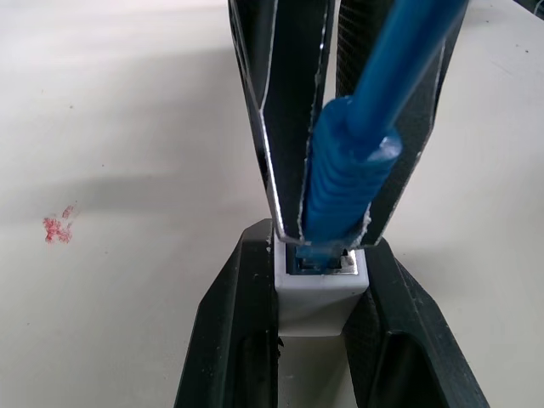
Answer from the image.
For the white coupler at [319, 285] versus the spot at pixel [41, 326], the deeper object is the spot at pixel [41, 326].
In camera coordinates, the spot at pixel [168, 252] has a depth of 11 centimetres.
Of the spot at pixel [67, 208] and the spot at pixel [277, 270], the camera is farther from the spot at pixel [67, 208].
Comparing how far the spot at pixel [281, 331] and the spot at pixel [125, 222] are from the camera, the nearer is the spot at pixel [281, 331].
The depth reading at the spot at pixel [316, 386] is 8 centimetres.
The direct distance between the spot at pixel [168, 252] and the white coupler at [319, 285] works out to 6 centimetres.
